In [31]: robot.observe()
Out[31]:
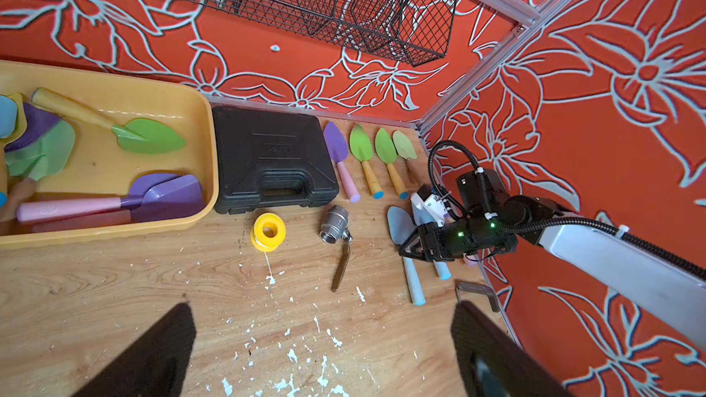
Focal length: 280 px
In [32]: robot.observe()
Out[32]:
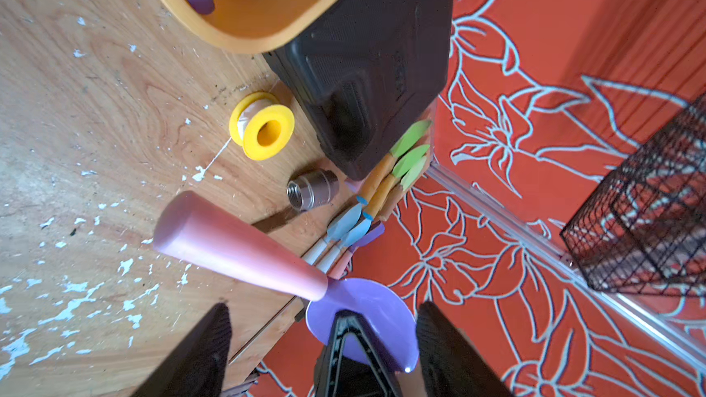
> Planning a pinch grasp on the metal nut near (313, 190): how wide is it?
I'd put it at 0.044 meters.
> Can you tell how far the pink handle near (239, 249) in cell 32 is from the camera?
The depth is 0.137 meters.
